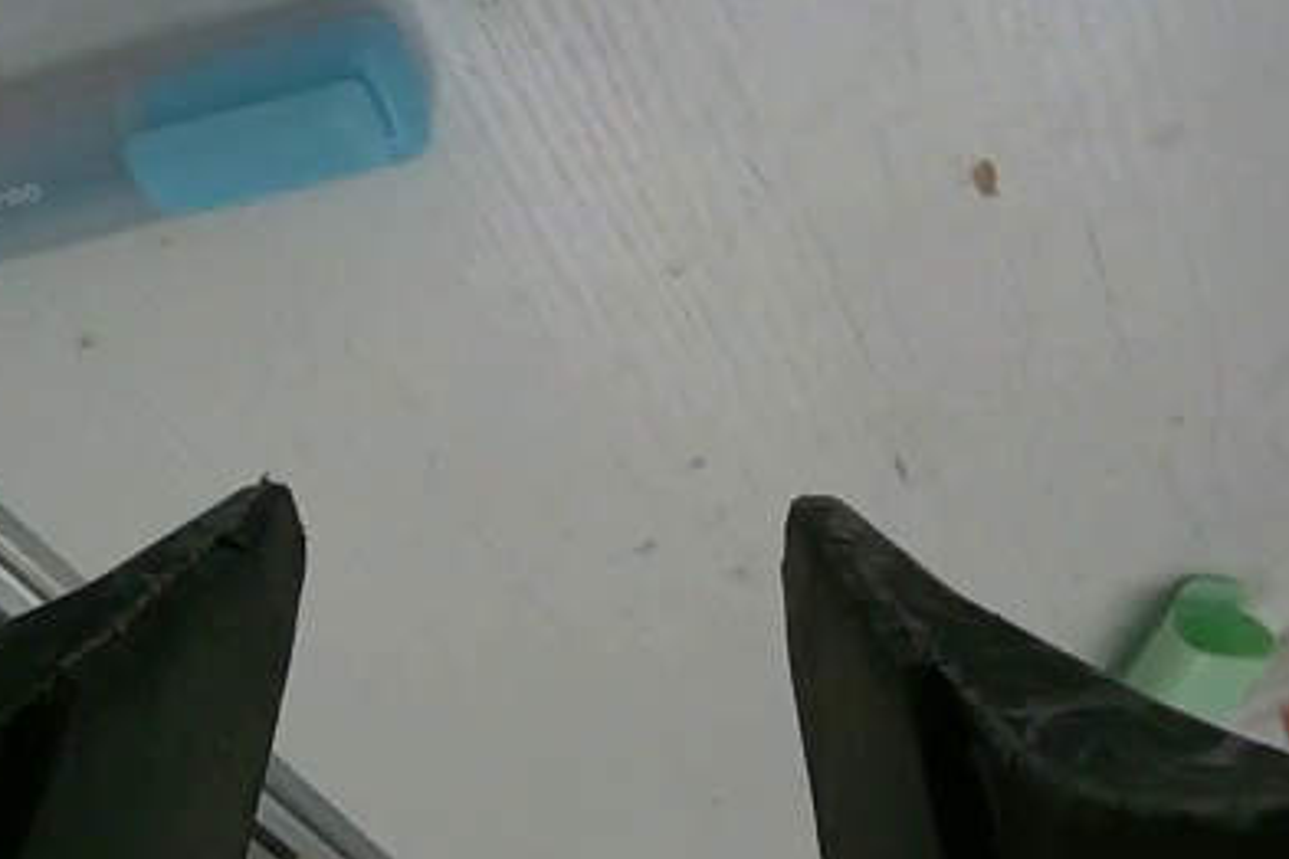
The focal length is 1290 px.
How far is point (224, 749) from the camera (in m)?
0.12
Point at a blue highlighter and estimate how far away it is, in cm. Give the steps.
Pixel: (247, 109)
Opposite edges: (67, 69), (107, 232)
Apparent size = sqrt((107 - 67)**2 + (232 - 69)**2) = 168 px
True size ~ 2.7 cm
Depth = focal length * true size / apparent size = 1290 * 2.7 / 168 = 20.7 cm
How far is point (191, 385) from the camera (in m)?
0.25
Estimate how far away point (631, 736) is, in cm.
31.9
